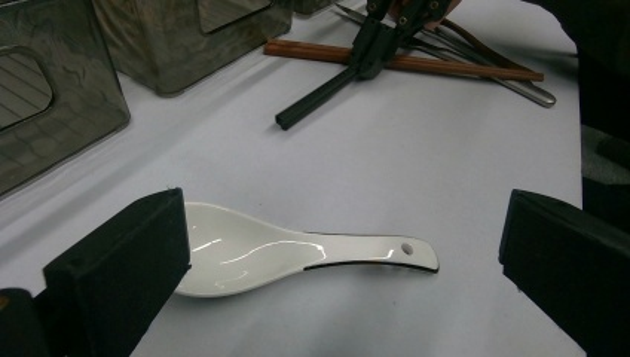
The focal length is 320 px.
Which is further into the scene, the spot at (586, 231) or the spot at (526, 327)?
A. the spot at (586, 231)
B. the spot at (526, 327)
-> B.
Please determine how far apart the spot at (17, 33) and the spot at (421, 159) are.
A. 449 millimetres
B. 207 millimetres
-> B.
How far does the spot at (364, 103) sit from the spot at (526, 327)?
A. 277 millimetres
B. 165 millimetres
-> B.
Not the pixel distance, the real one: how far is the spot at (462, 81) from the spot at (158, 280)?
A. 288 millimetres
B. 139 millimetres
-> A.
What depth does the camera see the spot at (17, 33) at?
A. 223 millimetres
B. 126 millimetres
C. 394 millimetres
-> B.
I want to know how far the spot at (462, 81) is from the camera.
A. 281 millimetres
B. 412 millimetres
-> A.
